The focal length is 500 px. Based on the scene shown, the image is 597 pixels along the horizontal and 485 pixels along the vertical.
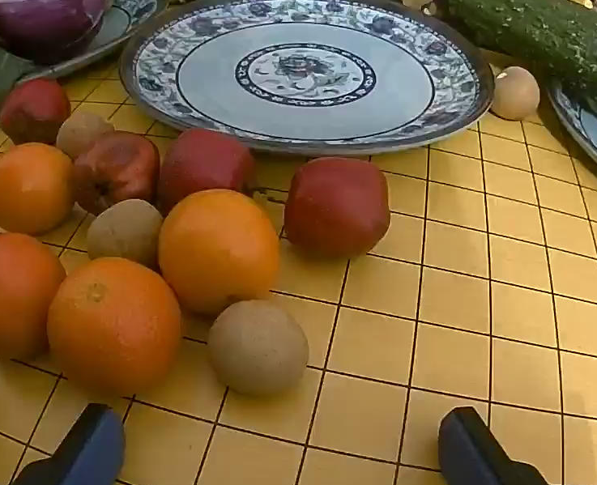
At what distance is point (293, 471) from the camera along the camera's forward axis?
111mm

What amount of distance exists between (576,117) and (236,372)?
20.9 cm

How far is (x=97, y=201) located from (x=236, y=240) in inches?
2.14

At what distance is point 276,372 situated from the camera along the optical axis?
0.114 m

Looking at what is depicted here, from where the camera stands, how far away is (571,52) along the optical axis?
202 mm

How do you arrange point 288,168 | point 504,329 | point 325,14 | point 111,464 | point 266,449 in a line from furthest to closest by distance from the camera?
point 325,14 → point 288,168 → point 504,329 → point 266,449 → point 111,464

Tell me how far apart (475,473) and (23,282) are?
0.114 metres

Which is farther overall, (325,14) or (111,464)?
(325,14)

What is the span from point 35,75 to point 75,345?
16.2cm

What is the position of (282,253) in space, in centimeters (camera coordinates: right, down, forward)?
(-0.5, 0.4, 15.9)

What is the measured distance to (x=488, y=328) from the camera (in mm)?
142

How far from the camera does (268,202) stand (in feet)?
0.572

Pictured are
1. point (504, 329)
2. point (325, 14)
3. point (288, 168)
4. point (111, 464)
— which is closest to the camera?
point (111, 464)

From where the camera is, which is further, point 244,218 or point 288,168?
point 288,168

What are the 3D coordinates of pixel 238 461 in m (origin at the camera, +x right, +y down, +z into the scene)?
(-0.014, 0.053, 0.112)

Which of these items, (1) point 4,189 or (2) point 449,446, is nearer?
(2) point 449,446

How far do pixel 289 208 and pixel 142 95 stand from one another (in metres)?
0.088

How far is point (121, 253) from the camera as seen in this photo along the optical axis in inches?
5.26

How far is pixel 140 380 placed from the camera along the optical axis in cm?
10.9

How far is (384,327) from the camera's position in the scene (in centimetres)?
14.1

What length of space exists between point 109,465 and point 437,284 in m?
0.109

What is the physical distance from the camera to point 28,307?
113 mm

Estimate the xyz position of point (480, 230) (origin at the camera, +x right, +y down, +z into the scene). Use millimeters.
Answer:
(65, -5, 171)
